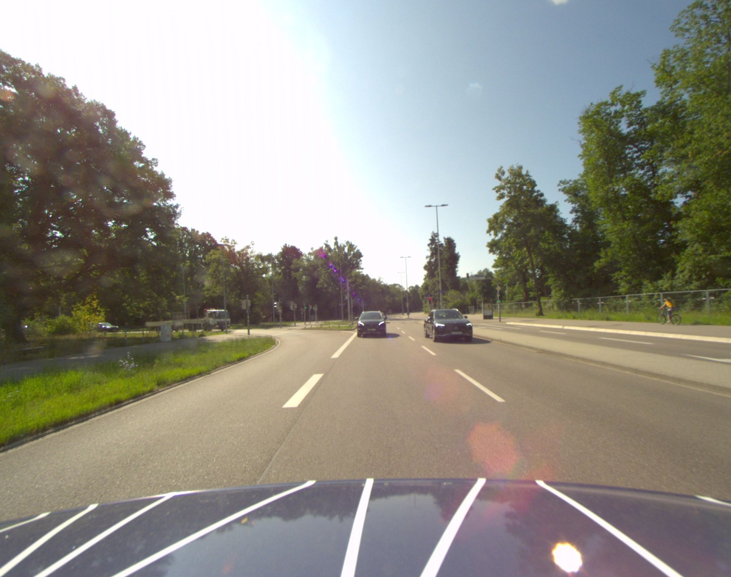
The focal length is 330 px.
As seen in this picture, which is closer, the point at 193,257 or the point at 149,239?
the point at 149,239

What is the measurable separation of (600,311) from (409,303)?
1412 inches

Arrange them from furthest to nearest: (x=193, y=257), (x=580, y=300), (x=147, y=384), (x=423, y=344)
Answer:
(x=193, y=257), (x=580, y=300), (x=423, y=344), (x=147, y=384)

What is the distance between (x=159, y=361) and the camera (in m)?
10.5

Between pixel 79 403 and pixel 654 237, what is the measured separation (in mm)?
41483

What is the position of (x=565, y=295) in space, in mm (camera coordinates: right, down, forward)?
(25892, 1021, 42463)

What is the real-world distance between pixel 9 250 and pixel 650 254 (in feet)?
144

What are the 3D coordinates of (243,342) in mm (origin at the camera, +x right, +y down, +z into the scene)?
(-6257, 2810, 16843)

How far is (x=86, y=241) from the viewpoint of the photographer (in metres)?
26.9

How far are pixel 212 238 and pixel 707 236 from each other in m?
75.9

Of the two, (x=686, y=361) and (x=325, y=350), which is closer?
(x=686, y=361)

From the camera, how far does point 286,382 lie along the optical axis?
8118 millimetres

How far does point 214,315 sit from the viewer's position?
39.0 metres

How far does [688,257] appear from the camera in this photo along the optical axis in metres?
23.9

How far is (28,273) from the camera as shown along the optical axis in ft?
49.8

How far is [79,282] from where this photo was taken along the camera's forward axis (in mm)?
31848

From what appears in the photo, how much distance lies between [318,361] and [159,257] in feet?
73.5

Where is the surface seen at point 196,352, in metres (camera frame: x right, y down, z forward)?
(-6.83, 2.62, 13.34)

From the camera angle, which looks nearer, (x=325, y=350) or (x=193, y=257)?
(x=325, y=350)

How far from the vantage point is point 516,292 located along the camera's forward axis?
58.8m

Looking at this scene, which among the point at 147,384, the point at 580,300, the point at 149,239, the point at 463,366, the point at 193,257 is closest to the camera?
the point at 147,384

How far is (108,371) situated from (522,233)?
44077mm

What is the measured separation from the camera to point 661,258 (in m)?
31.1
